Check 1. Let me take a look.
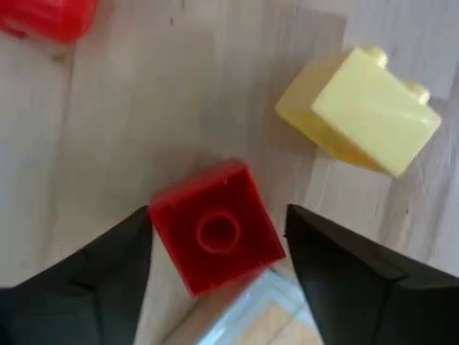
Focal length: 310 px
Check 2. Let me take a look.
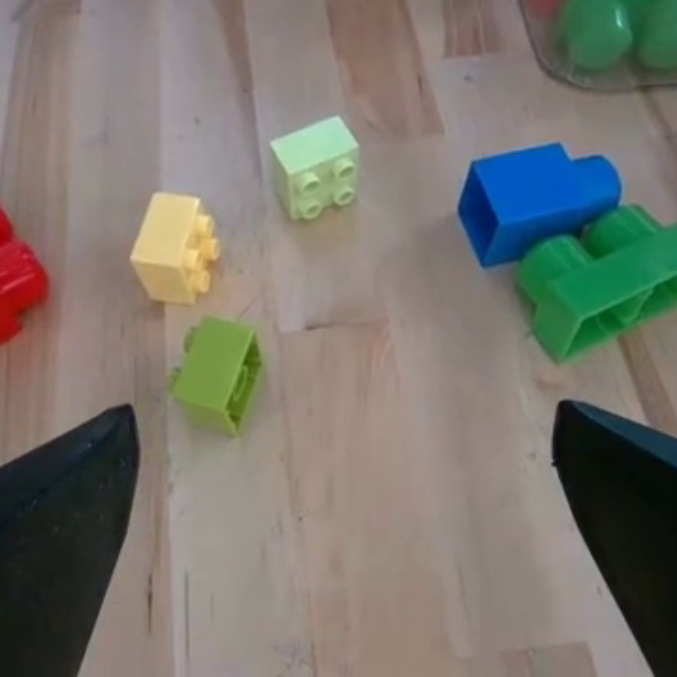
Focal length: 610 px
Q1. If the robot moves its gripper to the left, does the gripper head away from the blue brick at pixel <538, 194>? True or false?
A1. True

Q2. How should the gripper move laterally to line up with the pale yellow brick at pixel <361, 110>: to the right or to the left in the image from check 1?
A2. Right

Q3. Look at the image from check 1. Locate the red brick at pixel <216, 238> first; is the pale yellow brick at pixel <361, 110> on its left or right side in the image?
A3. Right

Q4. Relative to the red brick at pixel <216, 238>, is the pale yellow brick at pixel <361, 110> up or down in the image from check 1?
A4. Up

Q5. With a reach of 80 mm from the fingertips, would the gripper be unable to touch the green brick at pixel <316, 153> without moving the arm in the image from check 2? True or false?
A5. True

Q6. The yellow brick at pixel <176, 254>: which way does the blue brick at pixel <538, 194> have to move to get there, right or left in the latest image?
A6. Left

